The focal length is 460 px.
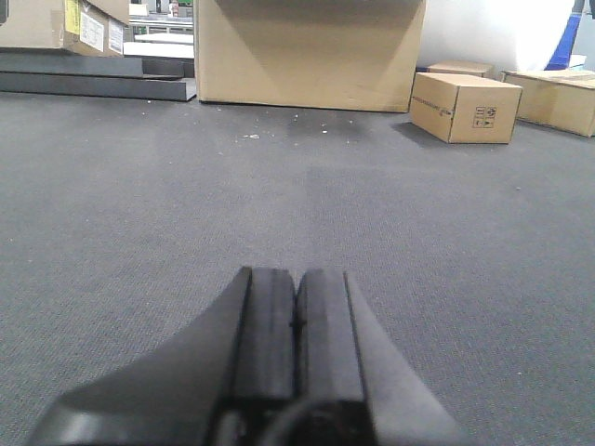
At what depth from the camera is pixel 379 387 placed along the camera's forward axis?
74mm

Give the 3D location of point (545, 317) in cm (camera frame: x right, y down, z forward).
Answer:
(19.1, 8.7, 34.0)

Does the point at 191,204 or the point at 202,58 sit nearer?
the point at 191,204

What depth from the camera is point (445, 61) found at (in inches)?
42.33

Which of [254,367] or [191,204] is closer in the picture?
[254,367]

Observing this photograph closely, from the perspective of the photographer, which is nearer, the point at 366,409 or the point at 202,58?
the point at 366,409

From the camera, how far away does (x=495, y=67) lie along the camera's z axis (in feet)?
3.391

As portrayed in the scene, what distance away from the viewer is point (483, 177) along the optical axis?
62.1cm

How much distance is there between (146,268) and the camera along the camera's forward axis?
0.371 meters

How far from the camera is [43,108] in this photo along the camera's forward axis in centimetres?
83.9

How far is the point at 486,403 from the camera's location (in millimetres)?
262

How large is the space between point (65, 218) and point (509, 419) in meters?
0.402

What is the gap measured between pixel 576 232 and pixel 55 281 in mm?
495

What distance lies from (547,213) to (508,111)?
28.6cm

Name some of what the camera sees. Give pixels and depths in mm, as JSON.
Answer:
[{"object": "large box", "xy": [307, 51], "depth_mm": 909}, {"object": "small box", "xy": [465, 107], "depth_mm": 738}]

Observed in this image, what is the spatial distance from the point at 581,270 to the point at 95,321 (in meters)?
0.402

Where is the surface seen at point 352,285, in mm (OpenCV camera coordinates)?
(16, 21, 110)

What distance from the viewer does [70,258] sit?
37.9 cm
